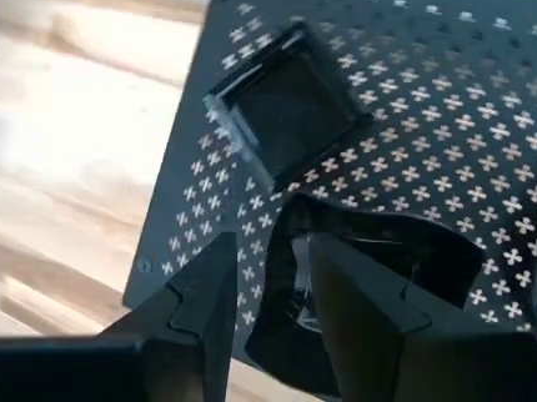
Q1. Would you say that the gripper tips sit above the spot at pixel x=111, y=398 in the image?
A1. Yes.

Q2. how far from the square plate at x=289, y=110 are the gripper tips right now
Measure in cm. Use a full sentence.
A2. The separation between the fingertips and the square plate at x=289, y=110 measures 11.1cm.

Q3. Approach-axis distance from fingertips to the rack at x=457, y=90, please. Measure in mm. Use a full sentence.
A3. The approach-axis offset between the TCP and the rack at x=457, y=90 is 106mm.

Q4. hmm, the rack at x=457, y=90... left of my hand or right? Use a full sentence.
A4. The lateral correction needed for the rack at x=457, y=90 is to the right.

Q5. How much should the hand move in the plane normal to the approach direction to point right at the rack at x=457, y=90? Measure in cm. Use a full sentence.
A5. To line the gripper up with the rack at x=457, y=90 in its own frame, it should move 9.6cm to the right and 2.6cm up.

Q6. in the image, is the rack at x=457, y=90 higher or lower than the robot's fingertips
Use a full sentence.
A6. In the image, the rack at x=457, y=90 appears higher than the robot's fingertips.

